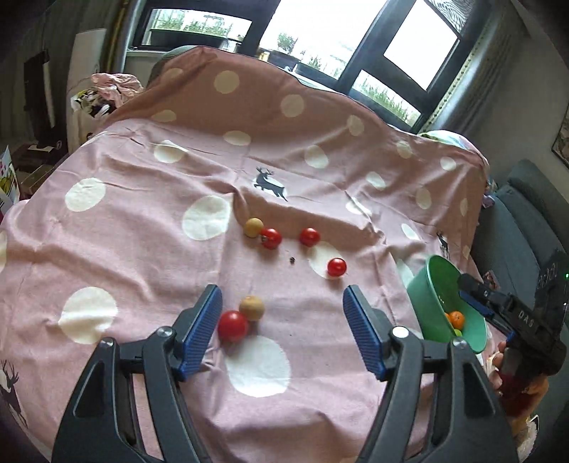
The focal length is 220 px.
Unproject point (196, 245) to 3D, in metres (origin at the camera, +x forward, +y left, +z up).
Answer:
(0.227, 0.099, -0.014)

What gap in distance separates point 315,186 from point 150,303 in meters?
0.387

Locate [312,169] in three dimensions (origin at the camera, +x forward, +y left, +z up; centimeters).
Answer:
(49.4, -6.4, 14.8)

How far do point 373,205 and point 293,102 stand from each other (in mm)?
346

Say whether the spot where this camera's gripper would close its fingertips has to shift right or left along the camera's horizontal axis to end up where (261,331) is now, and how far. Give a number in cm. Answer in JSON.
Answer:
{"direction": "left", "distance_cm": 2.4}

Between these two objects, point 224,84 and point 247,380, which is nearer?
point 247,380

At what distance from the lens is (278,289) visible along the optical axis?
0.844 feet

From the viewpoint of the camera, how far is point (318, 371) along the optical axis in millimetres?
197

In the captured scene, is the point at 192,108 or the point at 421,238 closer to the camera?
the point at 192,108

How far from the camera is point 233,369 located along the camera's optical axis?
16.7 centimetres

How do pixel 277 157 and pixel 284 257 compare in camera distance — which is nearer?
pixel 284 257

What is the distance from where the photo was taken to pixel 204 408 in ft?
0.370

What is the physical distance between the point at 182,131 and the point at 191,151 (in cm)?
8.7

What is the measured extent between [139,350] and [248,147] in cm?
47.2

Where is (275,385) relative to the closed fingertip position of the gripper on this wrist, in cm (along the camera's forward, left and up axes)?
(3.9, 0.9, -10.9)

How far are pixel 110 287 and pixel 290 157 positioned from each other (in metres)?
0.437

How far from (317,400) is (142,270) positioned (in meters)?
0.220

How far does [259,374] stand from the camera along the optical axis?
0.575ft

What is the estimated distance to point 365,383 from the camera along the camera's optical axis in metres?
0.187

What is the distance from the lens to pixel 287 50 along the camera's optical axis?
92.1 centimetres

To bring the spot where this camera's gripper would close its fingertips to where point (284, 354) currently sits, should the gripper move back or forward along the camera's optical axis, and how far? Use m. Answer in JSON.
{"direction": "forward", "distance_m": 0.070}

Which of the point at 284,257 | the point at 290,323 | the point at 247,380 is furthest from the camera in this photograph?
the point at 284,257

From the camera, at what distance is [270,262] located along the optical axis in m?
0.282

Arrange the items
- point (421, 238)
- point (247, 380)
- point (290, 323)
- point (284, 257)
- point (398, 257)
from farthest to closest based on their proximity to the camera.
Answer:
1. point (421, 238)
2. point (398, 257)
3. point (284, 257)
4. point (290, 323)
5. point (247, 380)

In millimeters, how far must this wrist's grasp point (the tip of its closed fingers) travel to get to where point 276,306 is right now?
119

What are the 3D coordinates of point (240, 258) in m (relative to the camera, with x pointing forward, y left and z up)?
(0.266, 0.056, -0.031)

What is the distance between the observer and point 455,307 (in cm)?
33.8
